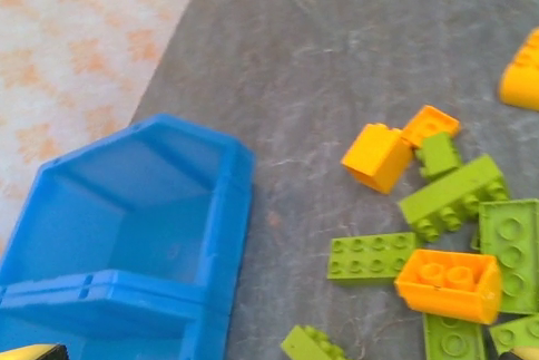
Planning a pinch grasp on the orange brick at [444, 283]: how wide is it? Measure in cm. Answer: It's about 3.7 centimeters across.
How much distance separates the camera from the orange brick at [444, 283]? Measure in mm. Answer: 248 millimeters or so.
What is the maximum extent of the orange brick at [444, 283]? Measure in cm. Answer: close to 5.6 centimeters
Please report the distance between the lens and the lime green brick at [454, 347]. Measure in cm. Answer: I'd say 25.7 centimeters.
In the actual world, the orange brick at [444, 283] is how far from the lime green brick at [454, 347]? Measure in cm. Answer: The distance is about 4.1 centimeters.
